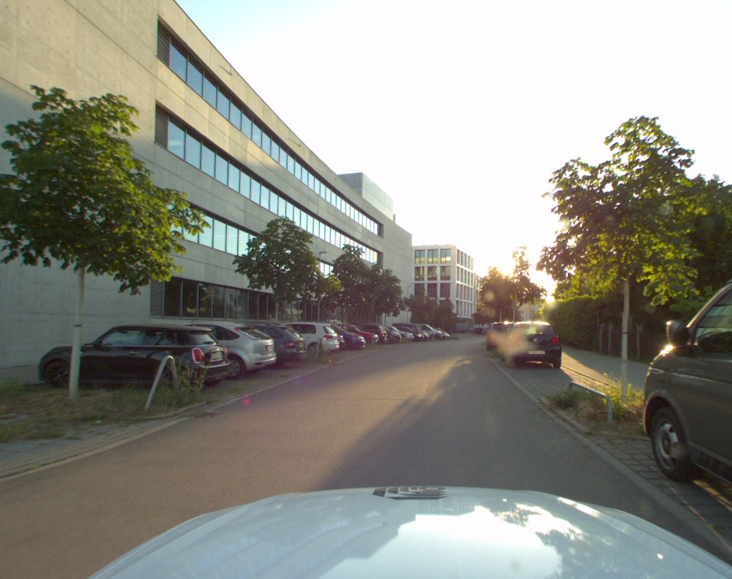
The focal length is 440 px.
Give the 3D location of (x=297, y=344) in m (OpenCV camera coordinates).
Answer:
(-2.17, 1.81, 14.59)

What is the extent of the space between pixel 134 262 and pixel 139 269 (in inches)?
62.5

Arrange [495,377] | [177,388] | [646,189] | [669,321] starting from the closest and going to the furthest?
[669,321]
[646,189]
[177,388]
[495,377]

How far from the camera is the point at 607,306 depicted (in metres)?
20.4

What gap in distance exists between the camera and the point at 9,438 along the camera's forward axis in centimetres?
588

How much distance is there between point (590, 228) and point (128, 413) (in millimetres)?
7428

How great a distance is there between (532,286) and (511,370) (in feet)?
20.0

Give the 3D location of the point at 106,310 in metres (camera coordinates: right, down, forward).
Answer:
(-8.95, 0.77, 16.22)

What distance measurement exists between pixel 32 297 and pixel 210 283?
31.8 ft

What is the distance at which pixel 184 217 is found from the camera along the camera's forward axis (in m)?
9.64

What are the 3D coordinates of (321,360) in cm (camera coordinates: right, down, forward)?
(-159, 265, 1667)

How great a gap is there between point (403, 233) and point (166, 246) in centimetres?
5415

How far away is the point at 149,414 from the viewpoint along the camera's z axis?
7.15m

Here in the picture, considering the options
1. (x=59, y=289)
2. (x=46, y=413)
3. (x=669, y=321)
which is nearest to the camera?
(x=669, y=321)

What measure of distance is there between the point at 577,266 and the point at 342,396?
5.05 m

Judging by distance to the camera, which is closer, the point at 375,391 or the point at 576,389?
the point at 576,389

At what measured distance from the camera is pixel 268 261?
17136 mm

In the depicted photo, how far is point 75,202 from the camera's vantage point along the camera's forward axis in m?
8.02

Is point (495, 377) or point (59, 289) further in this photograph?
point (59, 289)

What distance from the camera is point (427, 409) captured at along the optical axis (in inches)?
285

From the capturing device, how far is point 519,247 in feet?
59.8

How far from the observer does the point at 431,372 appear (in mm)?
12899

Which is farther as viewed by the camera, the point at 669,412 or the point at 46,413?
the point at 46,413
